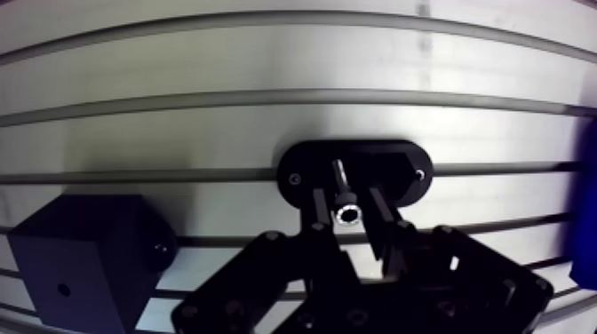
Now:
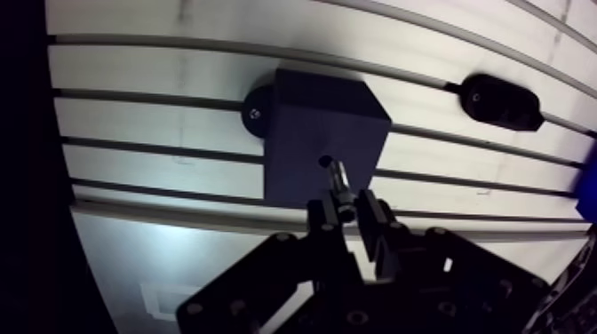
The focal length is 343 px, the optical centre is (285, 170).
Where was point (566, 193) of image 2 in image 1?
[554, 259]
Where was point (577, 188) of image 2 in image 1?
[566, 249]
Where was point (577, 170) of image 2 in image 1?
[557, 226]
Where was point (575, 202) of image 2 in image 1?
[567, 267]
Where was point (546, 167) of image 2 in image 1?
[496, 239]
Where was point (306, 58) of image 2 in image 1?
[84, 179]
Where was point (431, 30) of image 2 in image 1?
[194, 109]
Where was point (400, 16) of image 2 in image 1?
[157, 105]
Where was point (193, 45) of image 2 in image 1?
[8, 181]
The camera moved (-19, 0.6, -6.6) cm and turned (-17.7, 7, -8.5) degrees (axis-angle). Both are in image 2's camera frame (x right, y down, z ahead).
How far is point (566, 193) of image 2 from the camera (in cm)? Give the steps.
Same point in image 1: (554, 259)
Lens distortion: too large to triangulate
Estimated depth ≈ 38.0 cm
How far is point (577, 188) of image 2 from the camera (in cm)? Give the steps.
Same point in image 1: (566, 249)
Lens distortion: too large to triangulate
Estimated depth ≈ 36.6 cm
